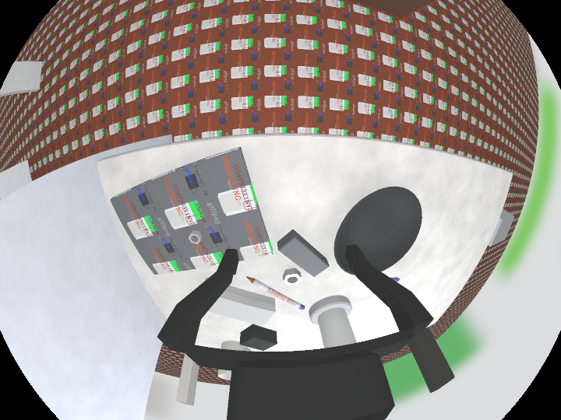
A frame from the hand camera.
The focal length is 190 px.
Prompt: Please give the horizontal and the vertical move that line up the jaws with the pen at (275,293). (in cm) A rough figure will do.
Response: 2 to the left, then 17 down

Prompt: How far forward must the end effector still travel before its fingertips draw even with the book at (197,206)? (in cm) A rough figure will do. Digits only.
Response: 9

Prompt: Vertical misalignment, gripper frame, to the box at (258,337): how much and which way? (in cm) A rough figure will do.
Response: 29 down

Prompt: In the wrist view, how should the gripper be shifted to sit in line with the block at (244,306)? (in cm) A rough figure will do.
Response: 7 to the left, then 17 down

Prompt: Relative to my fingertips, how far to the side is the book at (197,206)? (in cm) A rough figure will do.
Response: 11 to the left

